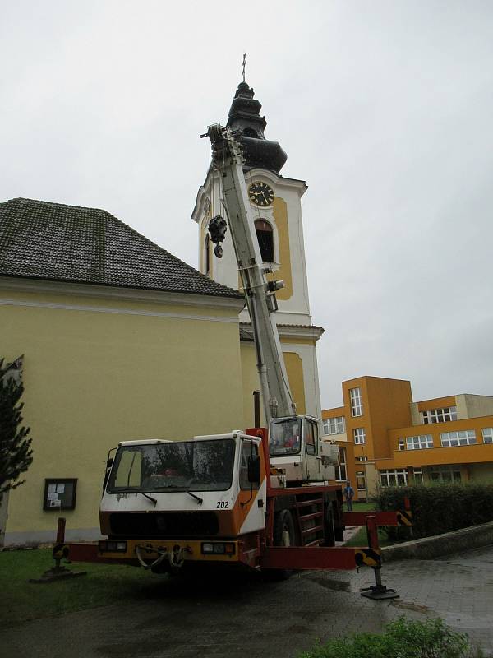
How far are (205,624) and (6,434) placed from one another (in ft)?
11.2

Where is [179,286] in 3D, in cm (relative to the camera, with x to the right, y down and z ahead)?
(-209, -132, 1595)

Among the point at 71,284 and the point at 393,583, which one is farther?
the point at 71,284

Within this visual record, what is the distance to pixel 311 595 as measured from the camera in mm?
7094

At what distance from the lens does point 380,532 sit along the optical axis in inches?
485

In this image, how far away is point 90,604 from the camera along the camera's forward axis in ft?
22.4

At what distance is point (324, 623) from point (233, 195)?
9.77 m

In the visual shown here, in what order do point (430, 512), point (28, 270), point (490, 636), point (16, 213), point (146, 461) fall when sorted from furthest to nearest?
point (16, 213) > point (28, 270) > point (430, 512) > point (146, 461) > point (490, 636)

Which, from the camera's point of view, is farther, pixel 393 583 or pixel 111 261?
pixel 111 261

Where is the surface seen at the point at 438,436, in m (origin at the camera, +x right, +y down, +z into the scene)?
(16.62, 9.29, 44.19)

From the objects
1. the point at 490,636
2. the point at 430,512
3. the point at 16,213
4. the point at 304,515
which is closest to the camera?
the point at 490,636

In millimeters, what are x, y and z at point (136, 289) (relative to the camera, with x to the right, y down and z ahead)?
(-3242, -1178, 15078)

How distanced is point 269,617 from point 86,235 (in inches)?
554

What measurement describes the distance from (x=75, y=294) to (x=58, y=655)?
35.9 ft

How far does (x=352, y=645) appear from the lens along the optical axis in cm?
370

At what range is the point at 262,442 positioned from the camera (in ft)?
26.2

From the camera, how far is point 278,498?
796 centimetres

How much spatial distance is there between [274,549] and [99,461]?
762 cm

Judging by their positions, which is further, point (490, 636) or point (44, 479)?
point (44, 479)

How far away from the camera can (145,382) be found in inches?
578

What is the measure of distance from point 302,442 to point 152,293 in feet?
24.1

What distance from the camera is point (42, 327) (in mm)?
14078

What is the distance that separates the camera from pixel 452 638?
3881mm
